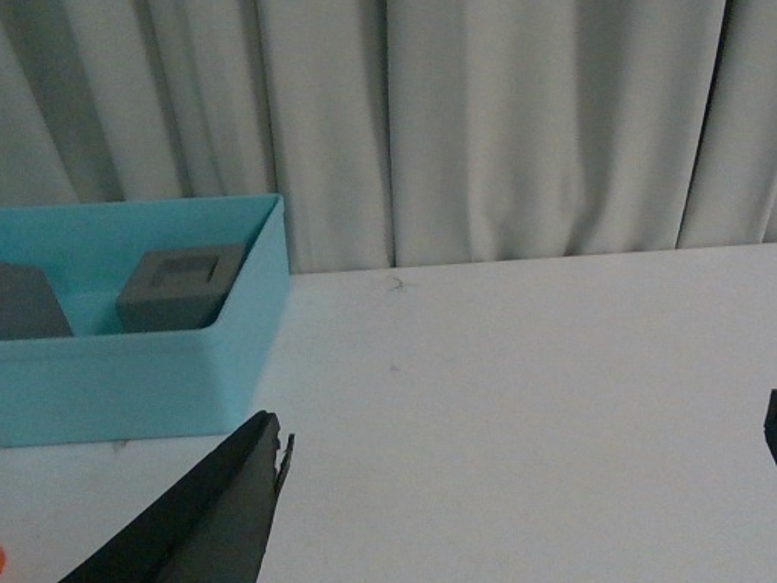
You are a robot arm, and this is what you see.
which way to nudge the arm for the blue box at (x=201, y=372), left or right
Going by the photo, left.

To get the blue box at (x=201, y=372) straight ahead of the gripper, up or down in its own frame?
The gripper should go down.

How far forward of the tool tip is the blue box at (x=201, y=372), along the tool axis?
Roughly 10.1 in.

